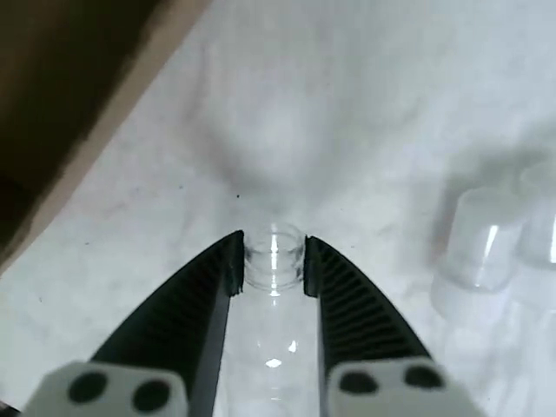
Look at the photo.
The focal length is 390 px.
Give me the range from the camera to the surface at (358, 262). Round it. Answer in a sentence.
The distance from the camera to the surface at (358, 262) is 14 cm.
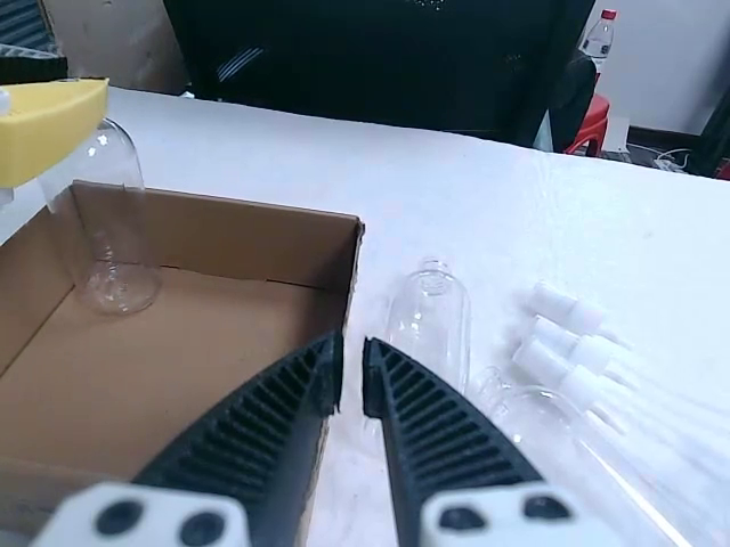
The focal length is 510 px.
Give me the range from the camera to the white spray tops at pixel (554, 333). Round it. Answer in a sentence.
The distance from the camera to the white spray tops at pixel (554, 333) is 26 cm.
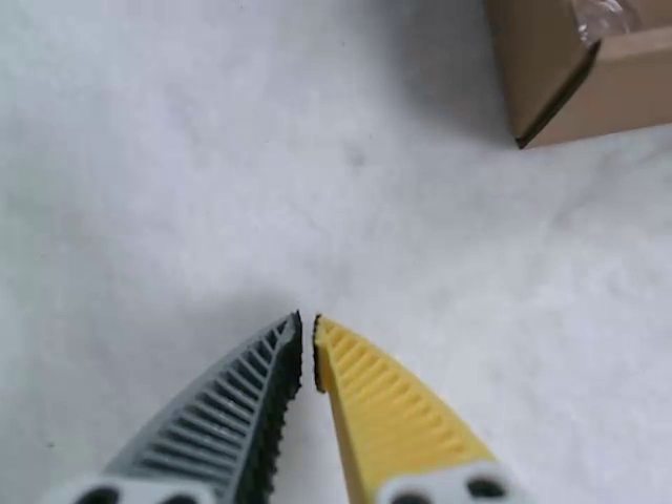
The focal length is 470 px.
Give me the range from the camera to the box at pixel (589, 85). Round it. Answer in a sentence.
The distance from the camera to the box at pixel (589, 85) is 11 cm.
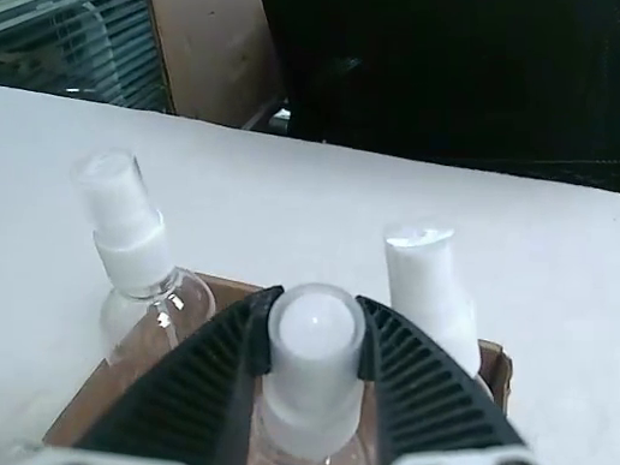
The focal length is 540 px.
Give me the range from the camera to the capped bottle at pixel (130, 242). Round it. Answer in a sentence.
The distance from the camera to the capped bottle at pixel (130, 242) is 17 cm.
